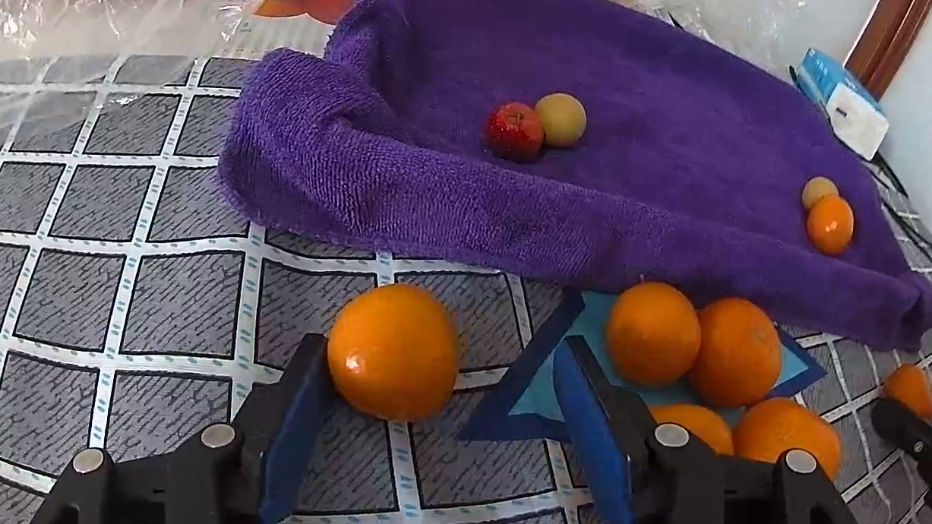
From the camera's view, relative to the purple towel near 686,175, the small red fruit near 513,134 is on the left.
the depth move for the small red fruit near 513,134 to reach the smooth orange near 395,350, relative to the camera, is closer
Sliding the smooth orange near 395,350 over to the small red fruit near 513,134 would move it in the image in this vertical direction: up.
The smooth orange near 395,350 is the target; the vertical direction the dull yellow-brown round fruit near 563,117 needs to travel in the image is down.
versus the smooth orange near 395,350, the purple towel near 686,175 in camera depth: farther
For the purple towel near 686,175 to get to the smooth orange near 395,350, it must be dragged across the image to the left.
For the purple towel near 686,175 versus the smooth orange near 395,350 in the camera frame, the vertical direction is up.
